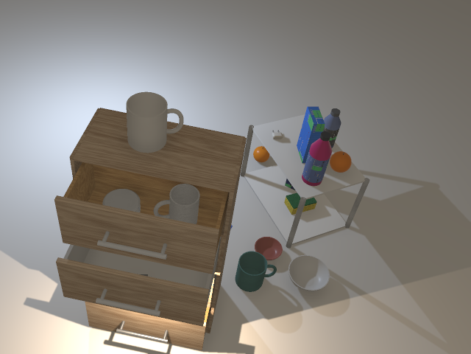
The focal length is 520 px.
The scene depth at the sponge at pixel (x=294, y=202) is 190 cm.
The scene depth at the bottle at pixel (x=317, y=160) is 160 cm.
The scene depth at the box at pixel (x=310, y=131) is 166 cm.
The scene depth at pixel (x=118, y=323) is 147 cm.
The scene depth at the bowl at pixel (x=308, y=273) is 174 cm.
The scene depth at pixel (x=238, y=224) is 186 cm.
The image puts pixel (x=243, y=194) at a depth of 196 cm.
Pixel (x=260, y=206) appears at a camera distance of 193 cm.
